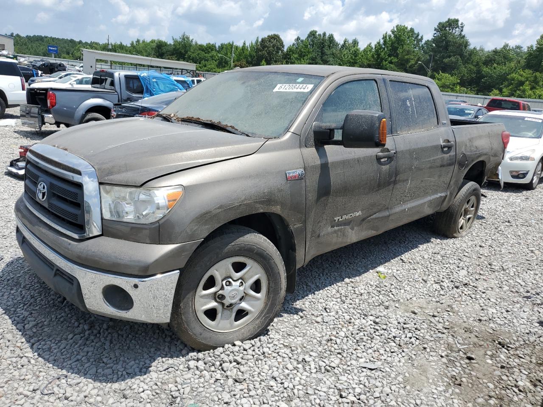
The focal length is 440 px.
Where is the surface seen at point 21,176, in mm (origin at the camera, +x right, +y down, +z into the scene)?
(-4016, -439, 7066)

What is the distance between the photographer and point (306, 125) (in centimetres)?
329

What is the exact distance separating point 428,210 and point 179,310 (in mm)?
3214

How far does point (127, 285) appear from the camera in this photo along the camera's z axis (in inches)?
99.3

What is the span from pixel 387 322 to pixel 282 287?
104cm

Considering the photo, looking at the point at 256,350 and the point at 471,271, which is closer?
the point at 256,350

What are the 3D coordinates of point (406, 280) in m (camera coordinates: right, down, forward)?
(1.37, 0.79, 4.48)

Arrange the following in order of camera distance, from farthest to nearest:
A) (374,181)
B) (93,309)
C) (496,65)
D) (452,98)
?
(496,65) → (452,98) → (374,181) → (93,309)

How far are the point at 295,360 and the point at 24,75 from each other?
1339 inches

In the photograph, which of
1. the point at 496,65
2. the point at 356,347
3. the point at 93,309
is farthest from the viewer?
the point at 496,65

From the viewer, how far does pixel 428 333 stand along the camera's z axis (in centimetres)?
352

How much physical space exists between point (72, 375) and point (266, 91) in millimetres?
2500

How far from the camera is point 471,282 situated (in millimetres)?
4562

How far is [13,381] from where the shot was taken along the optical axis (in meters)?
2.62

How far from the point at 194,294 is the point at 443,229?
13.2 ft

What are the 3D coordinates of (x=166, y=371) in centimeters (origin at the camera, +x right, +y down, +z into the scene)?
(-68, 108, 282)

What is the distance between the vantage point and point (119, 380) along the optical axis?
2.71m

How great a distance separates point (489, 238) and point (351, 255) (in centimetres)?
223

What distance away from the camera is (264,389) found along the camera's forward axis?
272cm

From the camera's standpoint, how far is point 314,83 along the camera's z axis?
3.57 metres

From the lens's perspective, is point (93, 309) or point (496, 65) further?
point (496, 65)

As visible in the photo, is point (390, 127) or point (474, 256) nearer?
point (390, 127)

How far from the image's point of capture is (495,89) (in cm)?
6081
